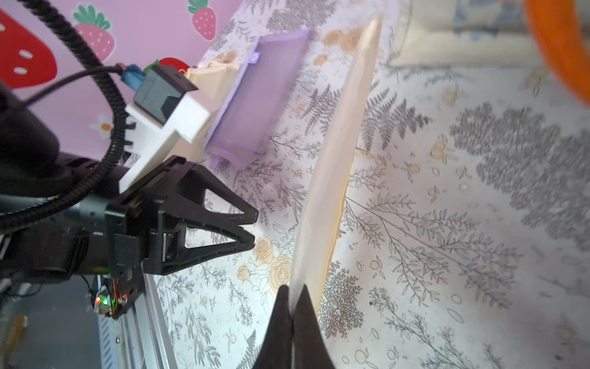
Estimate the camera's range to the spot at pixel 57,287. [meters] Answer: approximately 0.48 m
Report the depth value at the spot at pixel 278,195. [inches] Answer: approximately 11 in
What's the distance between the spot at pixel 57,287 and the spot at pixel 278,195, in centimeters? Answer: approximately 60 cm
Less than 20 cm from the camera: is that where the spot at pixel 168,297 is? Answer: no
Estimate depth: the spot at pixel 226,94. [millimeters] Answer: approximately 395 mm
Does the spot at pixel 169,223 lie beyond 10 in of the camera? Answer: no
